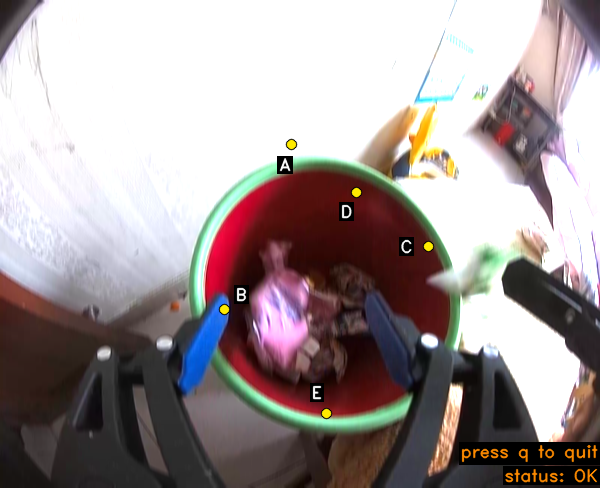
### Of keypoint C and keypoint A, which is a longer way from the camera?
Keypoint A is the more distant one.

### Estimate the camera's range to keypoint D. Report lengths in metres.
Close to 0.245 m.

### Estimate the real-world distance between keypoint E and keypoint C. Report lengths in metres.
approx 0.185 m

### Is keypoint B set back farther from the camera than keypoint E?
No.

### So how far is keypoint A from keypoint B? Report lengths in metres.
About 0.381 m, straight-line.

